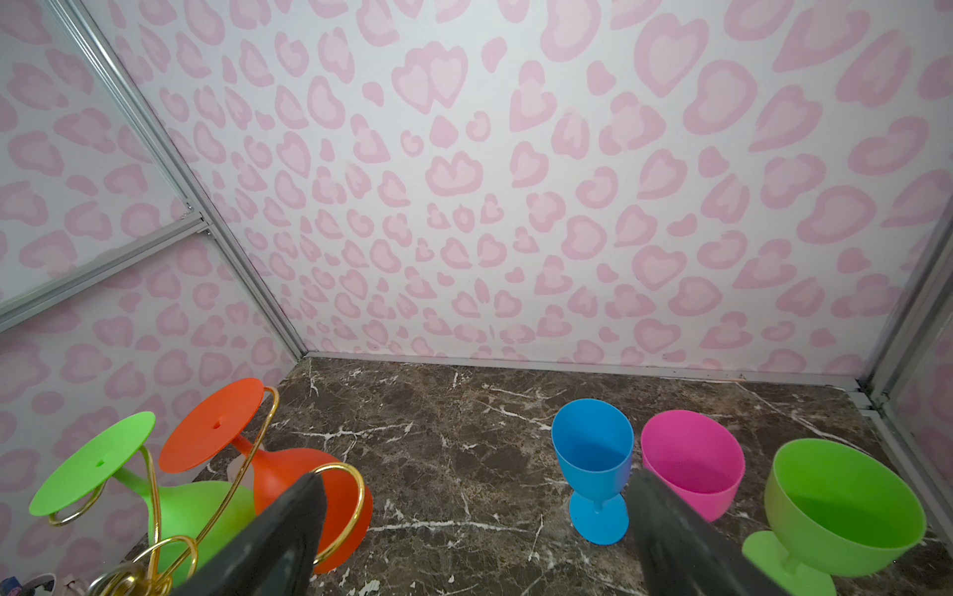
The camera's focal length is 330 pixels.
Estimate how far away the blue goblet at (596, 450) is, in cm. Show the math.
True span ≈ 18.5 cm
Edge pixels: (584, 398), (617, 541)
Apparent span = √((617 − 584)² + (541 − 398)²) = 147 px
Depth = focal length × true span / apparent span = 330 × 18.5 / 147 = 41.5 cm
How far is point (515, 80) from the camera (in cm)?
44.7
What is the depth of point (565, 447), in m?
0.386
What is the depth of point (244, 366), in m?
0.837
